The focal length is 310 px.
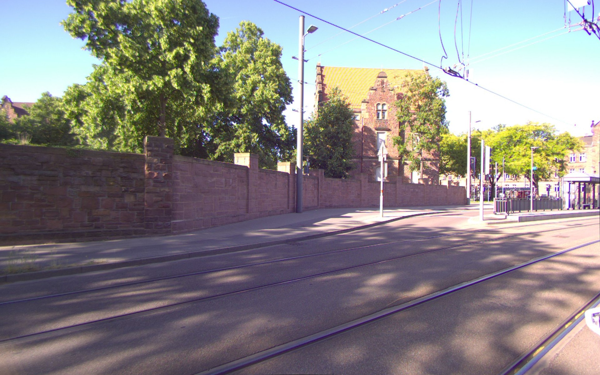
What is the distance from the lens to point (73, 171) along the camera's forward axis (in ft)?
26.0

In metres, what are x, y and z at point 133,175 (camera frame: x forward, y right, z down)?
(8.66, -4.74, -0.38)

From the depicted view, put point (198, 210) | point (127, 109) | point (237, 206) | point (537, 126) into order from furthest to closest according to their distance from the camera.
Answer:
point (537, 126), point (127, 109), point (237, 206), point (198, 210)

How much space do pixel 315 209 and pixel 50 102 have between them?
68.3 m

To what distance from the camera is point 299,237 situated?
31.3 ft

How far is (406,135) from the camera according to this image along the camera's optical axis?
132 feet

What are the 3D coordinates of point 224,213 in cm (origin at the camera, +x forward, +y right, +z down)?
(1140, -289, 85)

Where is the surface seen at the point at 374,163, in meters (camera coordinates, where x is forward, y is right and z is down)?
(43.40, 10.20, -3.53)

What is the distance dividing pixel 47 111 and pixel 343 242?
246 ft

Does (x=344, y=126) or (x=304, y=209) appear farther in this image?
(x=344, y=126)

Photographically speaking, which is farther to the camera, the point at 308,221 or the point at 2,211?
the point at 308,221

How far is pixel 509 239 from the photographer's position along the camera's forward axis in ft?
32.8

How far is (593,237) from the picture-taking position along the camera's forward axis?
34.6 ft

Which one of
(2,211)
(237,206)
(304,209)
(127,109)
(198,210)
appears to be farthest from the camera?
(304,209)

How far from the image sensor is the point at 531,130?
1990 inches

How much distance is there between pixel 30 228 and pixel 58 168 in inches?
59.1

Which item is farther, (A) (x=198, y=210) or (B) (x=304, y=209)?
(B) (x=304, y=209)

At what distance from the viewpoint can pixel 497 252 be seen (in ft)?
25.0

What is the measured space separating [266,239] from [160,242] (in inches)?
107

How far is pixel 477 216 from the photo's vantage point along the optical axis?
15921 mm

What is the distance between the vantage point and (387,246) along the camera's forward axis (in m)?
8.37

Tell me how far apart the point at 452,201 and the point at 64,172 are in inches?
1399

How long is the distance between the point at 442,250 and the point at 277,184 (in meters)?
9.34
